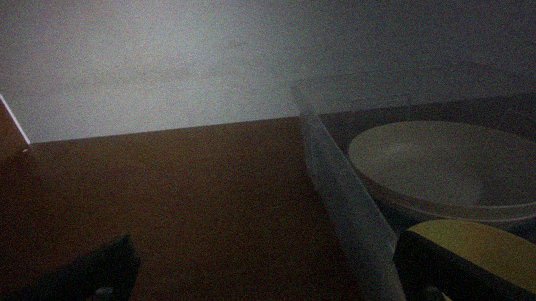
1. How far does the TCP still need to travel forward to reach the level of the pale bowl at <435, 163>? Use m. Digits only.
0.260
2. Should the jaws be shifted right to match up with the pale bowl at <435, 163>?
yes
